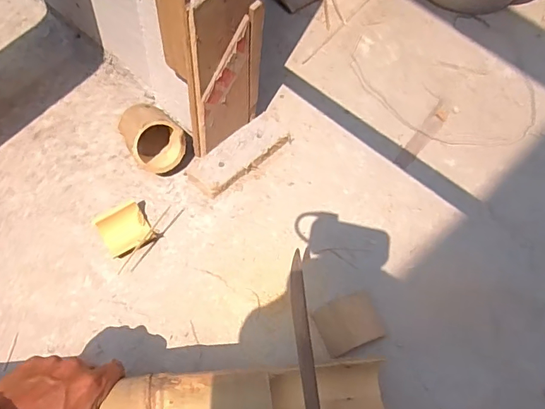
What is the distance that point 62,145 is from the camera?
0.65 m

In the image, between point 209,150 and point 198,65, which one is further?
point 209,150

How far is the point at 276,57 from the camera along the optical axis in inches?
30.11

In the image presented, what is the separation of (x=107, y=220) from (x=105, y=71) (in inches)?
11.01

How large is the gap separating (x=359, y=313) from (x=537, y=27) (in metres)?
0.66

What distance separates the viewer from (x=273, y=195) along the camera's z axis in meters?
0.64

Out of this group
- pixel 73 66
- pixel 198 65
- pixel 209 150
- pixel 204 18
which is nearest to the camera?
pixel 204 18

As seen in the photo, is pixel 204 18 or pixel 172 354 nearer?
pixel 204 18

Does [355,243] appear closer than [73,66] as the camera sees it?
Yes

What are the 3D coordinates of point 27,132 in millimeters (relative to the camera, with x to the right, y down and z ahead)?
(-370, -109, 652)

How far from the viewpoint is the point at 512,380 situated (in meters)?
0.54

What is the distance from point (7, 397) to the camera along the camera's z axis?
0.34 metres

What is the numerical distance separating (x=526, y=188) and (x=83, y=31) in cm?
70.6

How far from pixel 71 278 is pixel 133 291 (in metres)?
0.09

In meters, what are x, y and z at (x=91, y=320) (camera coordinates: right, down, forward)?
(-0.227, 0.145, 0.538)

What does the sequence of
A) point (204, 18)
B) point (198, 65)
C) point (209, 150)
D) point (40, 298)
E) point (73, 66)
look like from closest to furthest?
point (204, 18)
point (198, 65)
point (40, 298)
point (209, 150)
point (73, 66)

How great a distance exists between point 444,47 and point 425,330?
498mm

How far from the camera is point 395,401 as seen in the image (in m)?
0.53

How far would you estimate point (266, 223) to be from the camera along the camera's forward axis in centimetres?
62.0

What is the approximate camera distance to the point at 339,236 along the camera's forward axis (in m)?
0.62

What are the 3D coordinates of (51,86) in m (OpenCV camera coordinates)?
(-0.348, -0.186, 0.687)

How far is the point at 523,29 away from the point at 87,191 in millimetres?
791

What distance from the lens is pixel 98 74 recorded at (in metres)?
0.71
